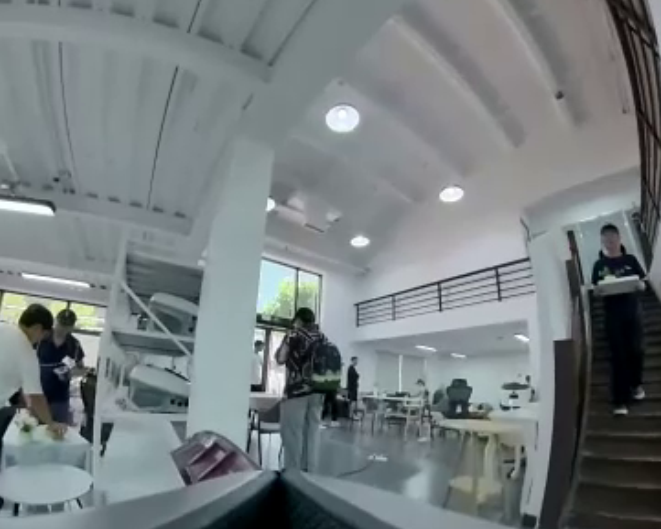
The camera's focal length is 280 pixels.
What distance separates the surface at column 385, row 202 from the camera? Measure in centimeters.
771.7 centimeters
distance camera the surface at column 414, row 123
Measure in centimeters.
582.7 centimeters
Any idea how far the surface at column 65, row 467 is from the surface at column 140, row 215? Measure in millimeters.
2486 millimeters
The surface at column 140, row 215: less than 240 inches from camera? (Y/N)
Y
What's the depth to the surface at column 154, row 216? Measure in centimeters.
267.1 centimeters
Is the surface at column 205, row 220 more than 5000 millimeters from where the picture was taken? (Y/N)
N
